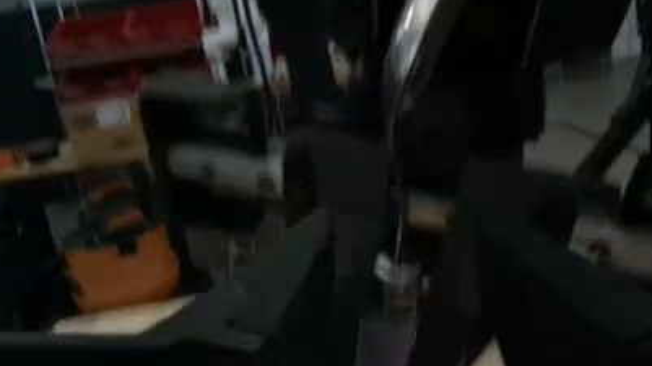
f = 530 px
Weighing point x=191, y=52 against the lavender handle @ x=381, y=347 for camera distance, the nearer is the lavender handle @ x=381, y=347.
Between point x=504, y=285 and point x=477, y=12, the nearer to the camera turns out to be point x=504, y=285.
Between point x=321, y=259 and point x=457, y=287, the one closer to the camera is point x=321, y=259.
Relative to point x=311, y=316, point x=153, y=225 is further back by 2.506 m.
